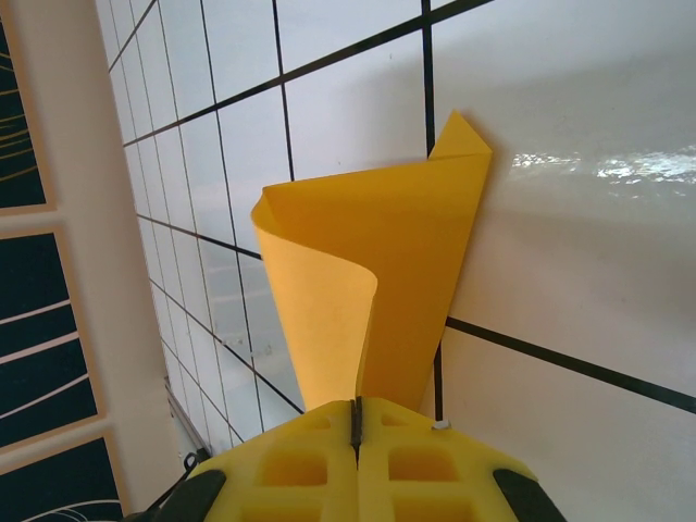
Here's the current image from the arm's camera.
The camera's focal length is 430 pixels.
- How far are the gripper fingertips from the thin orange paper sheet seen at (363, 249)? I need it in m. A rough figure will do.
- 0.05 m
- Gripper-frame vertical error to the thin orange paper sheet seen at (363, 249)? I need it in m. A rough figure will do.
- 0.02 m up
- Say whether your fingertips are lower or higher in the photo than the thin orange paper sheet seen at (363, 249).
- lower
